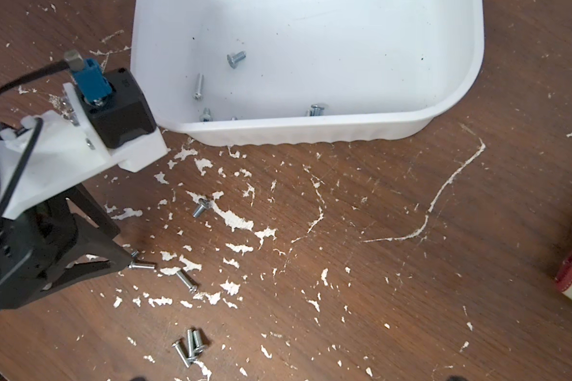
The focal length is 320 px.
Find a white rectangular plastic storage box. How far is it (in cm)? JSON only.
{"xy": [351, 13], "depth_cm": 28.8}
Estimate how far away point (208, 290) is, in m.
0.275
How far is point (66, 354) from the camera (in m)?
0.285
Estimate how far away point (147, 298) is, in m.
0.282
